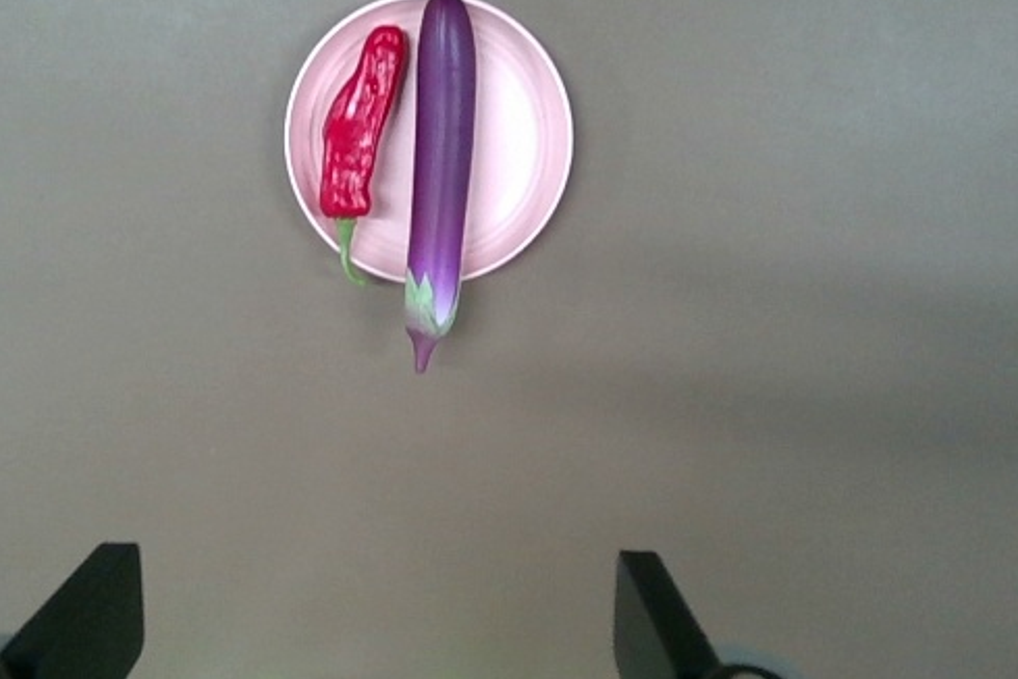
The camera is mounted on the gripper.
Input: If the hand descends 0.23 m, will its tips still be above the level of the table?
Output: Yes.
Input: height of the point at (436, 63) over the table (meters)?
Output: 0.05
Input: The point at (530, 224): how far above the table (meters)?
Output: 0.02
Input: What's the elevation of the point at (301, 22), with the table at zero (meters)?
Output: 0.00
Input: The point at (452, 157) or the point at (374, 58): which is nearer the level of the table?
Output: point at (374, 58)
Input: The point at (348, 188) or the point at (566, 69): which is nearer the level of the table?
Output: point at (566, 69)
